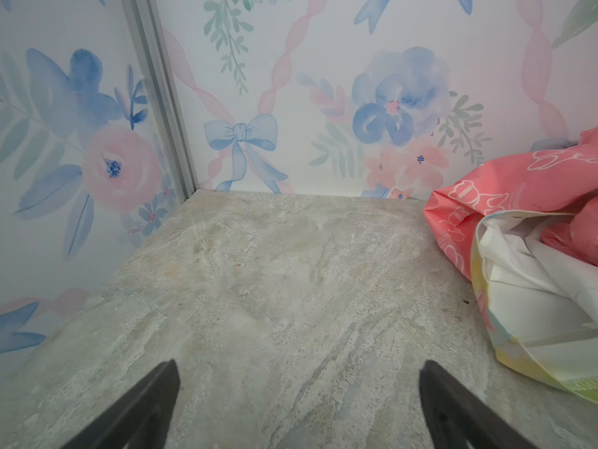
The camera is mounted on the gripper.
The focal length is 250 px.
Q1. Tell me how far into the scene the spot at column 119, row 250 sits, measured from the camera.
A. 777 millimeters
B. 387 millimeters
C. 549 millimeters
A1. B

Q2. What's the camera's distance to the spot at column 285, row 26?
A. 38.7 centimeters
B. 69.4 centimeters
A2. A

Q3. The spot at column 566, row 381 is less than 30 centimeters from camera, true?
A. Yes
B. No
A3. A

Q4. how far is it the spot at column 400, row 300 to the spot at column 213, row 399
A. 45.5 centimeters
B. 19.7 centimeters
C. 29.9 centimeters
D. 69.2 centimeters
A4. B

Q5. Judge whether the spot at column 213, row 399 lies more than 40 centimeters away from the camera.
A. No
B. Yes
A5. A

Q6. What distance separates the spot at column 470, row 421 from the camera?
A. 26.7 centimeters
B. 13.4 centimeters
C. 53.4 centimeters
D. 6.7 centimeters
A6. D

